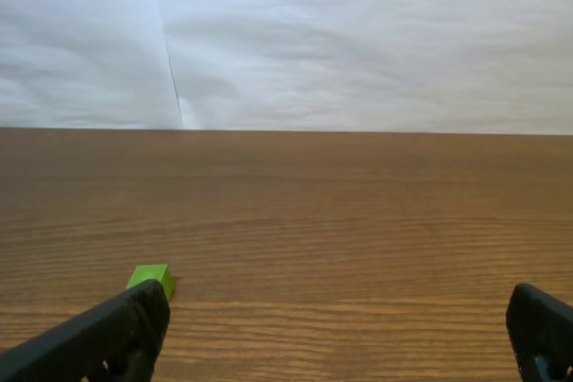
(1) Need the left-right offset of the green cube at (148, 270) wrt the fingertips. (Unit: centimeters) Round it. Just the number. Positive means right.
Solution: -17
(2) tcp to the green cube at (148, 270) along the approach axis, how far
(Unit: centimeters) Round it. Just the number.
Solution: 16
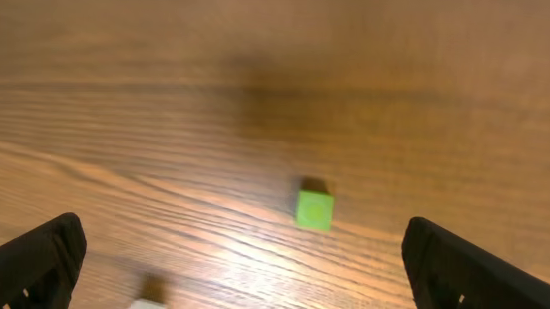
(3) Need the left-right offset of the green cube at (315, 208) wrt the fingertips. (Unit: centimeters) Round it. Just the number. Use signs: + is right.
Solution: 6
(4) tcp to the green cube at (315, 208) along the approach axis, how far
(Unit: centimeters) Round it. Just the number.
Solution: 13
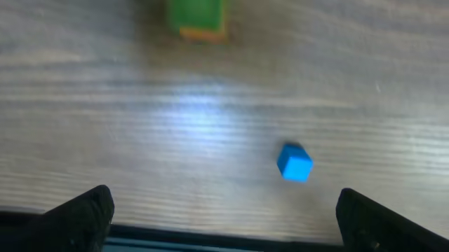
(5) Need the left-right offset of the blue cube at (295, 163) wrt the fingertips. (Unit: centimeters) Round it. Just the number. Use signs: + is right.
Solution: 7
(6) tcp to the blue cube at (295, 163) along the approach axis, how far
(Unit: centimeters) Round it. Just the number.
Solution: 12
